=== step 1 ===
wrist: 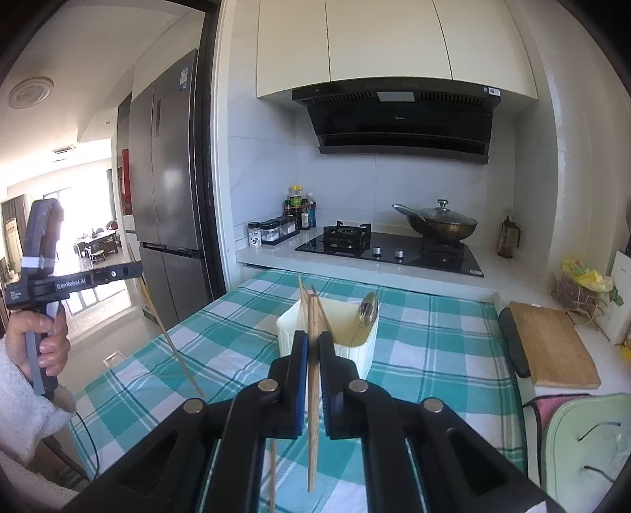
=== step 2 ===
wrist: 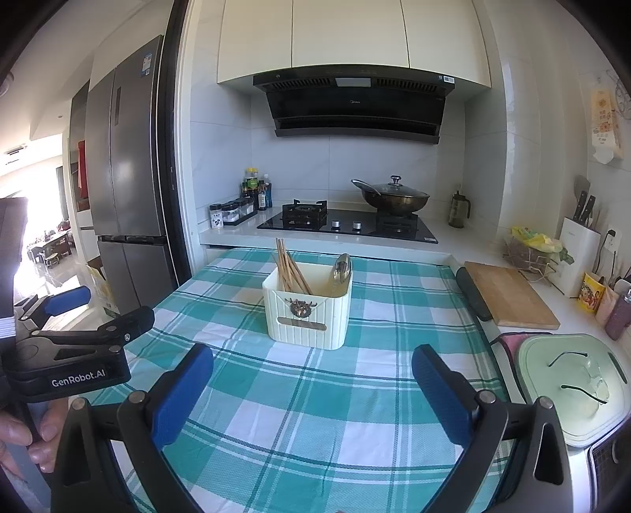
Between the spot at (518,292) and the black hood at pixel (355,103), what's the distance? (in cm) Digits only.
104.6
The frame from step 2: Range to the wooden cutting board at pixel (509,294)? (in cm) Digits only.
46.8
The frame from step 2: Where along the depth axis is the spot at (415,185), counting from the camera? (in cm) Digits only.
119.2
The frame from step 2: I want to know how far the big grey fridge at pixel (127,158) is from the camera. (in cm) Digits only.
83.6
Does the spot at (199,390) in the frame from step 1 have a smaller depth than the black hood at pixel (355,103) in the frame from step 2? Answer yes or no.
yes
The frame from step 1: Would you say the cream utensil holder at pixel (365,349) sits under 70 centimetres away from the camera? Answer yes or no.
yes
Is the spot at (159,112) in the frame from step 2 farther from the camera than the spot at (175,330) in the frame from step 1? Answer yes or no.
yes
